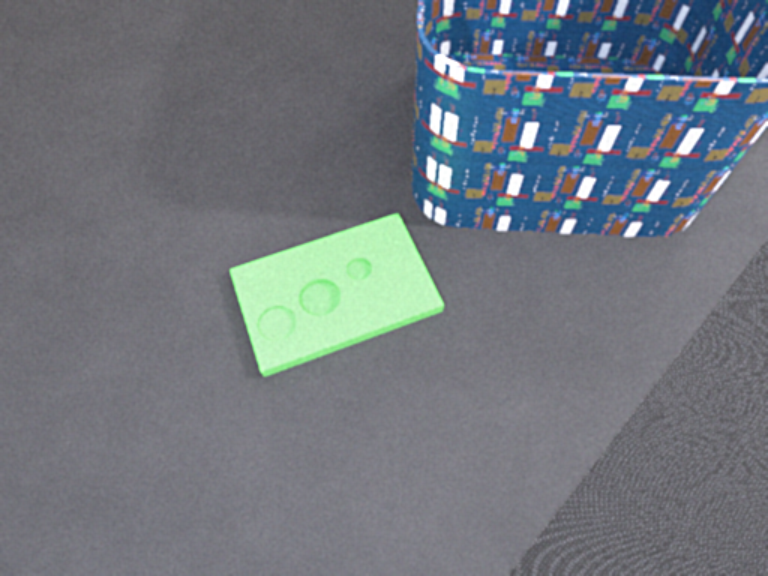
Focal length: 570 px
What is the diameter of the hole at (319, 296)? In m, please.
approx. 0.039 meters

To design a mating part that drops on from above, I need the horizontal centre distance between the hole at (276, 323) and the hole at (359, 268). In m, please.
approx. 0.094 meters

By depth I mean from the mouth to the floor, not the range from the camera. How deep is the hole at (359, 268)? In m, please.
approx. 0.006 meters

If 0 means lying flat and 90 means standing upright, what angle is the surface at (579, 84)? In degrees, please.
approx. 89 degrees

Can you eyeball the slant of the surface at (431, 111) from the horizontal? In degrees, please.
approx. 90 degrees

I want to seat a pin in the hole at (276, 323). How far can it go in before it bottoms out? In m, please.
approx. 0.004 meters

